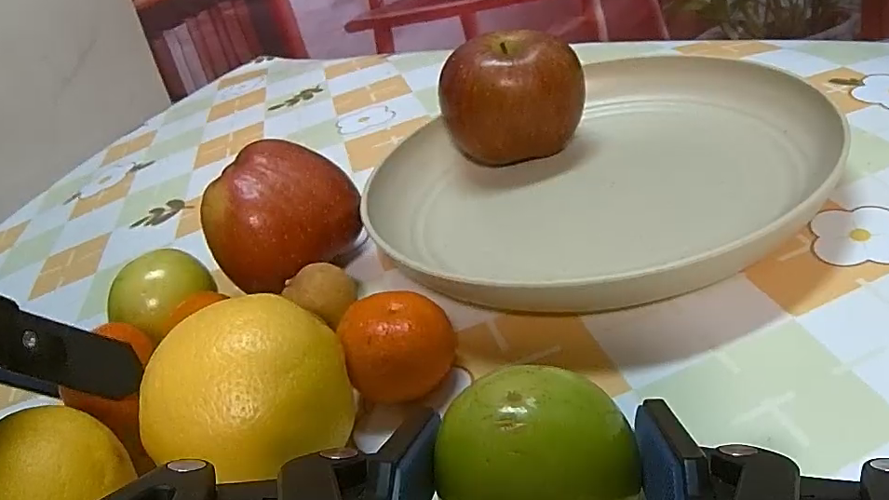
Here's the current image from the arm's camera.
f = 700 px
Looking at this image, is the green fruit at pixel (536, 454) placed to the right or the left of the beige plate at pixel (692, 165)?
left
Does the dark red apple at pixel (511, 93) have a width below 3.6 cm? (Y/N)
N
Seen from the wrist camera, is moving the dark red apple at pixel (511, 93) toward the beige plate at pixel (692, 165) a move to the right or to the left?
right
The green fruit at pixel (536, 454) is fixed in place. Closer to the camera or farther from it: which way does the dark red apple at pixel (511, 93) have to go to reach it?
closer
